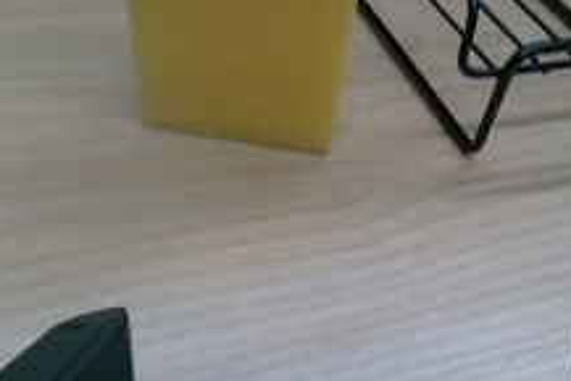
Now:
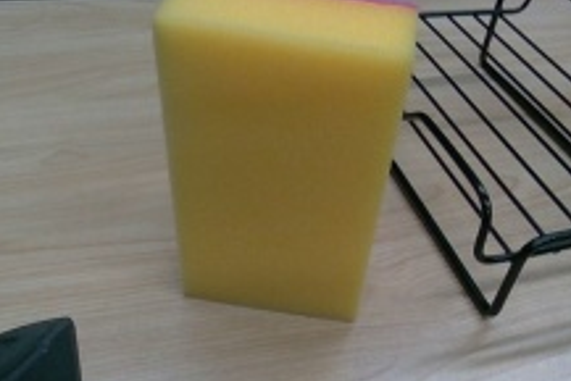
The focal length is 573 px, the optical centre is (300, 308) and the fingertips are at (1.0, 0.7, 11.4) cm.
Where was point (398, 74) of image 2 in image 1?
out of view
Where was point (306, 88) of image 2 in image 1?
out of view
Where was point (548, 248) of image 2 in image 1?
[533, 65]
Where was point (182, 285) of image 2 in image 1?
[141, 114]
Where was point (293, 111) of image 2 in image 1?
out of view
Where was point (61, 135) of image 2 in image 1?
out of view
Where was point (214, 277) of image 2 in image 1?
[175, 104]
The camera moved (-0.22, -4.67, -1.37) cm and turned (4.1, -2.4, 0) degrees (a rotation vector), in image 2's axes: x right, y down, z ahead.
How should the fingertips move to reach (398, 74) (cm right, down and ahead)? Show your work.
Match in image 1: out of view, so can't triangulate
Estimated depth ≈ 14.7 cm
Right of the camera = (x − centre x) × depth / focal length = (398 − 300) × 14.7 / 573 = 2.5 cm
Down from the camera = (y − centre y) × depth / focal length = (74 − 308) × 14.7 / 573 = -6.0 cm
From the fingertips = (right, down, depth) − fingertips = (2.5, -6.0, 14.7) − (1.0, 0.7, 11.4) = (1.5, -6.7, 3.3) cm
Between the fingers? no
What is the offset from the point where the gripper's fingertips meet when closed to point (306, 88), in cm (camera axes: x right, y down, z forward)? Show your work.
Match in image 1: out of view, so can't triangulate
Estimated depth ≈ 15.3 cm
Right of the camera = (x − centre x) × depth / focal length = (306 − 300) × 15.3 / 573 = 0.2 cm
Down from the camera = (y − centre y) × depth / focal length = (88 − 308) × 15.3 / 573 = -5.9 cm
From the fingertips = (right, down, depth) − fingertips = (0.2, -5.9, 15.3) − (1.0, 0.7, 11.4) = (-0.8, -6.6, 3.9) cm
Between the fingers? no
